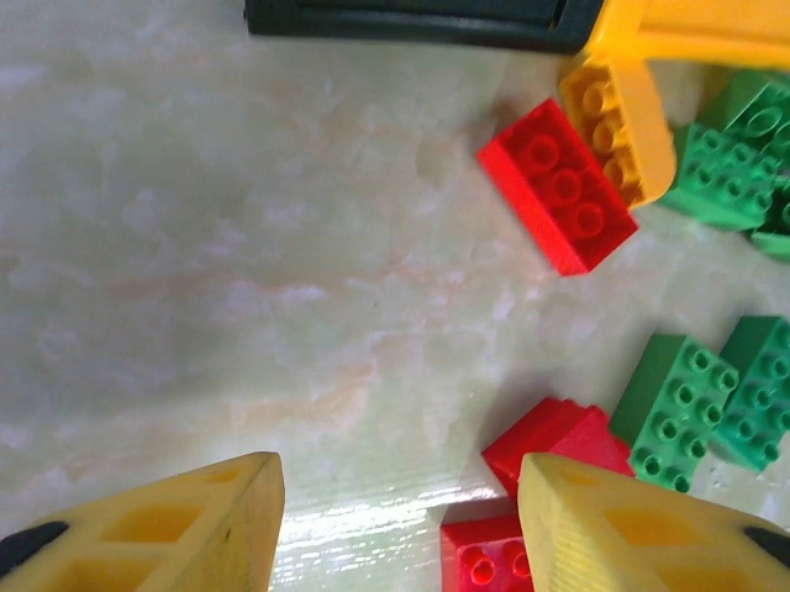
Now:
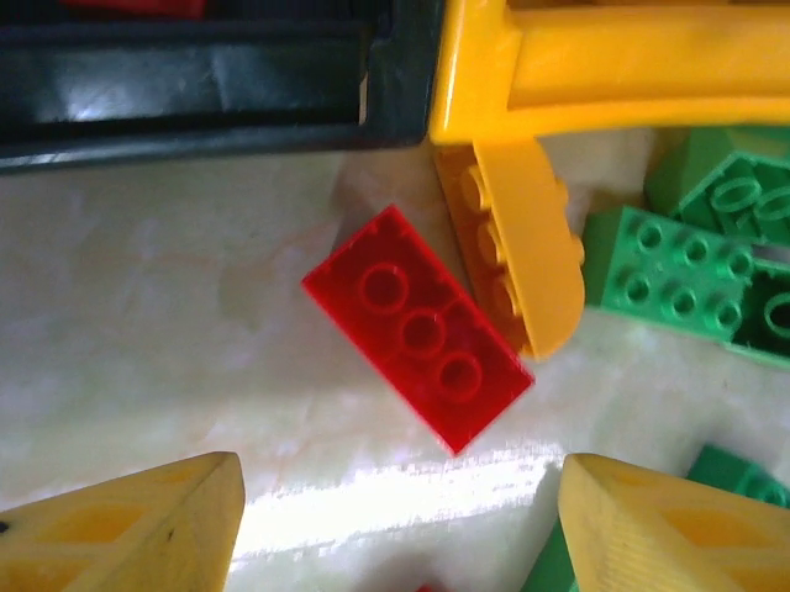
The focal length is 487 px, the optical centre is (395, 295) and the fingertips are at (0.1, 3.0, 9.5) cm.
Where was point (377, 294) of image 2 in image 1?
[538, 157]
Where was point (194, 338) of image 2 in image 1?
[398, 190]
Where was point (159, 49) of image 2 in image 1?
out of view
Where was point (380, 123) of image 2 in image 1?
[563, 31]
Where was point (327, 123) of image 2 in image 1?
[531, 27]
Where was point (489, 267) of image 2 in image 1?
[601, 154]
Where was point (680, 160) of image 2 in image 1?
[725, 99]
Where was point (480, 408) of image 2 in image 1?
[602, 244]
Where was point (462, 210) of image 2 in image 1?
[579, 118]
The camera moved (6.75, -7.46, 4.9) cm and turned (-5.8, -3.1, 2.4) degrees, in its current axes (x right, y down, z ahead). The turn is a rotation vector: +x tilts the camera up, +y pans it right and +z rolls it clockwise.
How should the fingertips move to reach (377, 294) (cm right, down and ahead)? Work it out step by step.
Match in image 1: (538, 157)
Lens distortion: small
Corrected for the turn = (538, 157) rotated by (5.8, 3.1, -2.4) degrees = (566, 92)
Shift in y = 92 − 294 = -202 px
Pixels from centre = 92 − 295 = -203 px
Depth = (focal length × move down − pixels from centre × move ahead) / shift = (487 × (-7.46) − (-203) × 4.9) / (-202) = (-3633.02 − (-994.7)) / (-202) = -2638.32 / (-202) = 13.1 cm
Right of the camera = (x − centre x) × depth / focal length = (377 − 395) × 13.1 / 487 = -0.5 cm
Down from the camera = (y − centre y) × depth / focal length = (294 − 295) × 13.1 / 487 = 0.0 cm
Offset = (right, down, depth) − fingertips = (-0.5, 0.0, 13.1) − (0.1, 3.0, 9.5) = (-0.6, -3.0, 3.6) cm
If I closed now, would that point be between the fingertips? no
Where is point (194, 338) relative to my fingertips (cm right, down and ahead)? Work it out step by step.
Match in image 1: (398, 190)
Lens distortion: small
Corrected for the turn = (398, 190) rotated by (5.8, 3.1, -2.4) degrees = (419, 136)
Shift in x = 419 − 194 = 225 px
Pixels from centre = 419 − 395 = 24 px
Depth = (focal length × move right − pixels from centre × move ahead) / shift = (487 × 6.75 − 24 × 4.9) / 225 = (3287.25 − 117.6) / 225 = 3169.65 / 225 = 14.1 cm
Right of the camera = (x − centre x) × depth / focal length = (194 − 395) × 14.1 / 487 = -5.8 cm
Down from the camera = (y − centre y) × depth / focal length = (338 − 295) × 14.1 / 487 = 1.2 cm
Offset = (right, down, depth) − fingertips = (-5.8, 1.2, 14.1) − (0.1, 3.0, 9.5) = (-5.9, -1.8, 4.6) cm
If I closed now, would that point be between the fingertips? no
